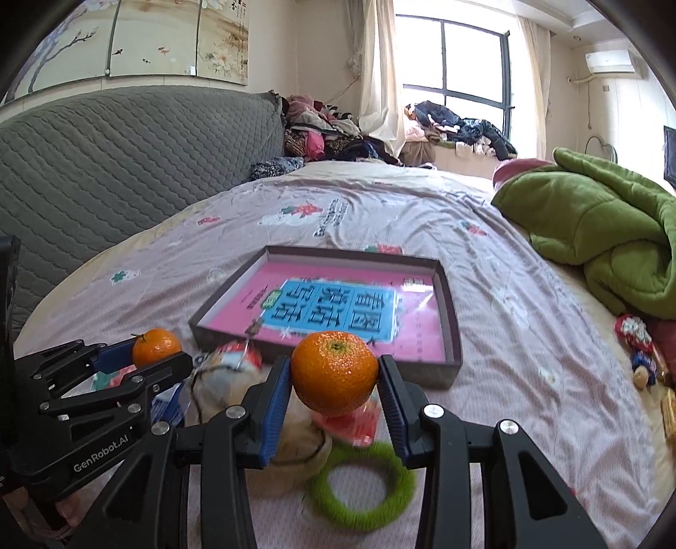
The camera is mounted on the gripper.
The shallow dark box @ x=448, y=372 is less than 10 centimetres from camera, true?
Answer: No
Distance from the surface at x=170, y=281 to the shallow dark box @ x=448, y=372?
Answer: 45.4 centimetres
Need the farther of the surface at x=535, y=420 and the surface at x=222, y=250 from the camera.
Answer: The surface at x=222, y=250
Distance of the surface at x=520, y=170 from the lens?
Answer: 61.1 centimetres
Is the camera closer to the surface at x=364, y=134 than to the surface at x=516, y=237?
Answer: No
